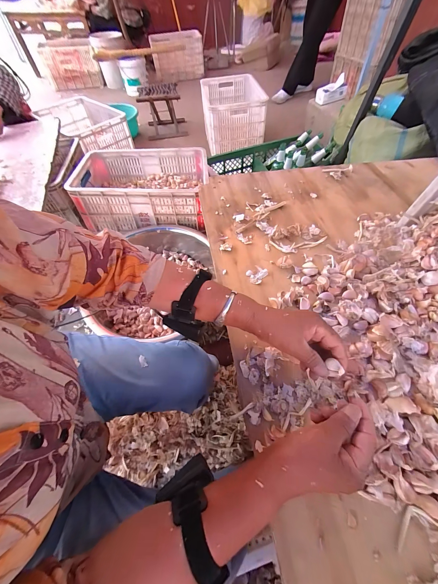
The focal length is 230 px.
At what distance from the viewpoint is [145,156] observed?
998 millimetres

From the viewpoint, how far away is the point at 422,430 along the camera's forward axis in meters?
0.31

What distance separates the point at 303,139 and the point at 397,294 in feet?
3.53

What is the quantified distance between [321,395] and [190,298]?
0.25m

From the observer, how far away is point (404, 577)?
24.9 centimetres

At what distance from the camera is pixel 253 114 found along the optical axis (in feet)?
4.21

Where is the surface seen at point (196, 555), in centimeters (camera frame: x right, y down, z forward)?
(-2.1, 24.9, 21.5)

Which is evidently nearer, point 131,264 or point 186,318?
point 131,264

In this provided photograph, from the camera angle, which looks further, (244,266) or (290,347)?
(244,266)

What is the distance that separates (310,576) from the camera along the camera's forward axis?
0.25m

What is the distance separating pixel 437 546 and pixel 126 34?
2.98 m

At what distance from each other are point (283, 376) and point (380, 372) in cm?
14.4

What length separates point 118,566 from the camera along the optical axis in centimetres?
21.2

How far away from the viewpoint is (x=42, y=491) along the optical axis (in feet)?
0.67

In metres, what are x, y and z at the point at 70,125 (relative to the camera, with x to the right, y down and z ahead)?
(-0.900, -1.009, 1.379)

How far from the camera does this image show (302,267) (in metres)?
0.48

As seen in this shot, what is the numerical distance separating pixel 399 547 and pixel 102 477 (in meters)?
0.41

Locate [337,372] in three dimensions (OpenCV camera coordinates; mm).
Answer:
(154, 105, 296)

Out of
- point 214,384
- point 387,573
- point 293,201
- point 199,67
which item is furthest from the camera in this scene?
point 199,67

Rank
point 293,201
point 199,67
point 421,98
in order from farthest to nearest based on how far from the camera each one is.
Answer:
point 199,67, point 421,98, point 293,201

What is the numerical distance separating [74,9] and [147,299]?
275.9 cm

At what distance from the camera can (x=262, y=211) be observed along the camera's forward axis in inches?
21.72

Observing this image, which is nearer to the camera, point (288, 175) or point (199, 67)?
point (288, 175)
